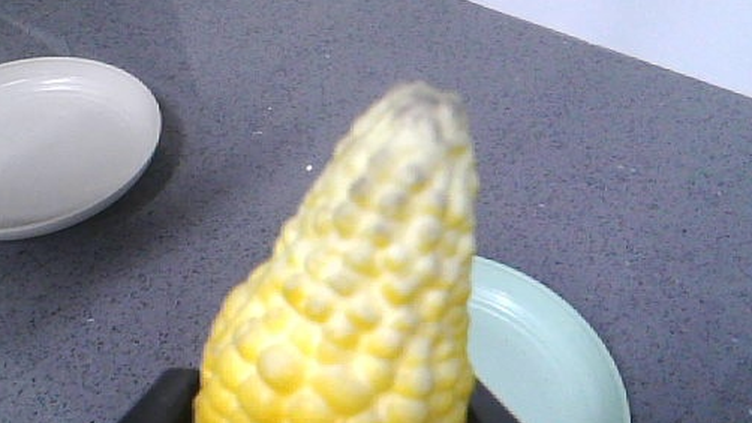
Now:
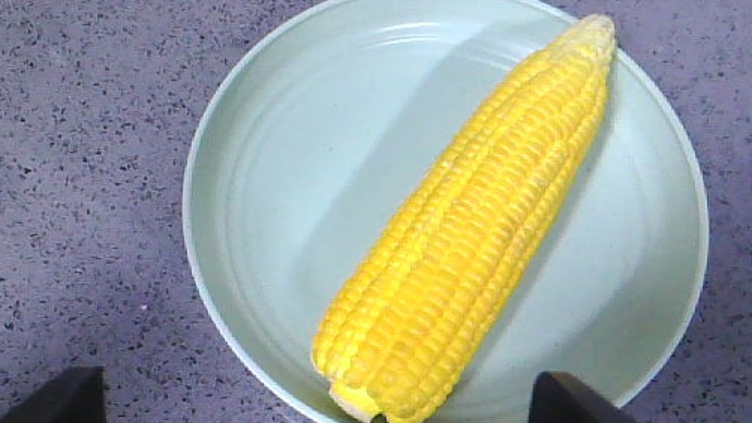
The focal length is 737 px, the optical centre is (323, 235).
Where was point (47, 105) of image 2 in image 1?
[156, 332]
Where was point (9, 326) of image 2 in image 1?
out of view
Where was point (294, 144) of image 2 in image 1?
hidden
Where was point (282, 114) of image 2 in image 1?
hidden
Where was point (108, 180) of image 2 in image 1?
hidden
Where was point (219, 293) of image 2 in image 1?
out of view
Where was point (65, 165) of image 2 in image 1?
hidden
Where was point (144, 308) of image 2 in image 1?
out of view
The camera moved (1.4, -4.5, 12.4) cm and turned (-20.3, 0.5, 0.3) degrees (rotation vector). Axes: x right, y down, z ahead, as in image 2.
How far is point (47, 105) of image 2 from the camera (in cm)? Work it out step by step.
Same point in image 1: (156, 332)
Lens distortion: small
Corrected for the turn = (156, 332) rotated by (20.3, -0.5, -0.3) degrees = (146, 68)
Shift in x = 146 - 47 = 99 px
Pixels from centre = 146 - 323 = -177 px
Depth = (focal length · move right - pixels from centre · move ahead) / shift = (737 · 1.4 - (-177) · 12.4) / 99 = (1031.8 - (-2194.8)) / 99 = 3226.6 / 99 = 32.6 cm
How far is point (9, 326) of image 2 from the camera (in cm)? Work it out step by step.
Same point in image 1: out of view, so can't triangulate
Depth by eye ≈ 29.2 cm
